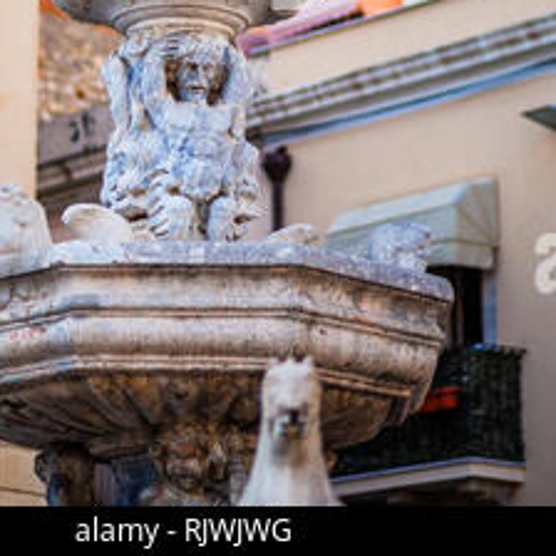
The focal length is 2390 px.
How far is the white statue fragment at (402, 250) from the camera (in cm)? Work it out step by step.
Endpoints: (367, 247), (430, 247)
Real span: about 24.9 cm
Span in the image = 430 - 367 = 63 px
Depth = focal length * real span / span in the image = 2390 * 24.9 / 63 = 944.6 cm
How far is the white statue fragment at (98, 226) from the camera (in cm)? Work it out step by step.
Endpoints: (62, 222), (131, 225)
Real span: about 26.2 cm
Span in the image = sqrt((131 - 62)^2 + (225 - 222)^2) = 69 px
Depth = focal length * real span / span in the image = 2390 * 26.2 / 69 = 907.5 cm
